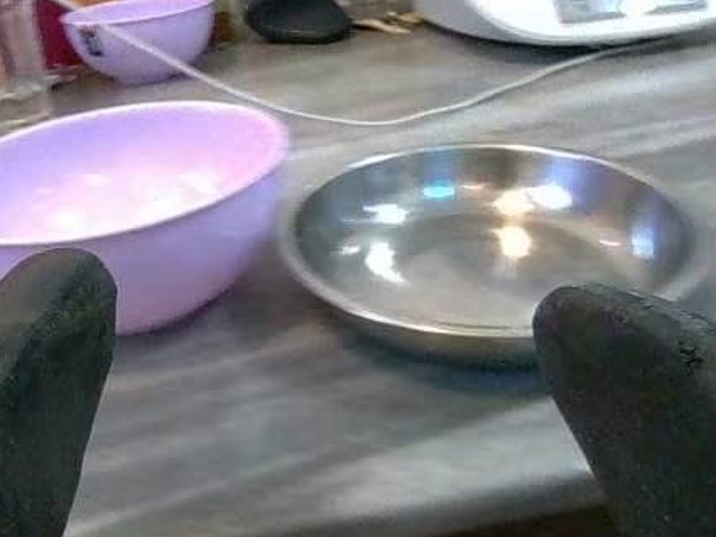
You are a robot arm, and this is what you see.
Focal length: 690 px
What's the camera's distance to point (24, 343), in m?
0.068 metres or so.
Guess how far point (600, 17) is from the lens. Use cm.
I'd say 54.8 centimetres.
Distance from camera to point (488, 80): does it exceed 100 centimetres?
No.
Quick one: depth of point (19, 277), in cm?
8.2 centimetres.
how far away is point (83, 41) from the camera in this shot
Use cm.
I'd estimate 56.6 centimetres.
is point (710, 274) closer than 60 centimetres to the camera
Yes.
